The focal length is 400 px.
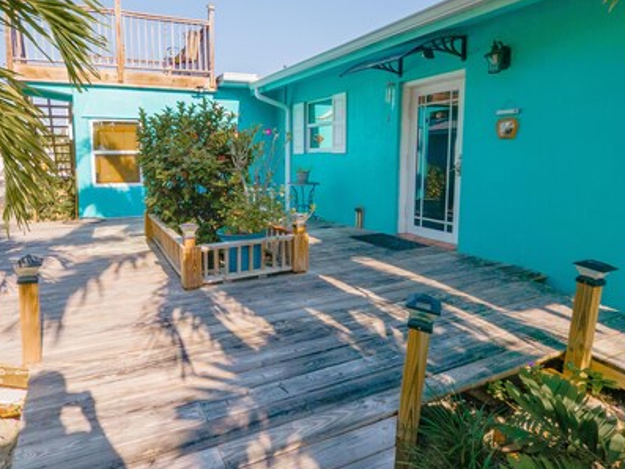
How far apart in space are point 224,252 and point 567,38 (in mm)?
3744

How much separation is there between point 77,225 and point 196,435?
605 cm

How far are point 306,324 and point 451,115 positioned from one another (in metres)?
3.57

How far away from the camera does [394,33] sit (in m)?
4.79

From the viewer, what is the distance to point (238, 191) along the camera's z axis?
4.25 m

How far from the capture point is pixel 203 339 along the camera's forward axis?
110 inches

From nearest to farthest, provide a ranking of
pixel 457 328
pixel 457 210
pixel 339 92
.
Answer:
pixel 457 328 < pixel 457 210 < pixel 339 92

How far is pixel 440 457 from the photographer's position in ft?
6.94

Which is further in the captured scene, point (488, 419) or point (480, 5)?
point (480, 5)

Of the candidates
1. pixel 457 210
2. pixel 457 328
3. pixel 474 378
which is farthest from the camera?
pixel 457 210

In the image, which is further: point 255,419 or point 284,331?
point 284,331

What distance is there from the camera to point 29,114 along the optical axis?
1.69m

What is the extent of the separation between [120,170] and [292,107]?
375 centimetres

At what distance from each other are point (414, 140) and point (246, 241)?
10.3 ft

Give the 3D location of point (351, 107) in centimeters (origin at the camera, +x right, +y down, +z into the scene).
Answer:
(59, -214, 661)

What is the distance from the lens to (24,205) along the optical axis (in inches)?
76.5

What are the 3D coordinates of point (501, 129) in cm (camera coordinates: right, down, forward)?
(196, -116, 456)

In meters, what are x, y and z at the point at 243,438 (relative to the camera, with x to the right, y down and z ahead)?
(-0.36, 0.96, 1.97)

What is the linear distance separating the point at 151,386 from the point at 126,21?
7.00m

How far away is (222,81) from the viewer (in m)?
7.68

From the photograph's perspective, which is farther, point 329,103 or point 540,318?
point 329,103

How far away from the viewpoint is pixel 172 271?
4.20 m

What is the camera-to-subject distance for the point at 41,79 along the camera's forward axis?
6.05 meters
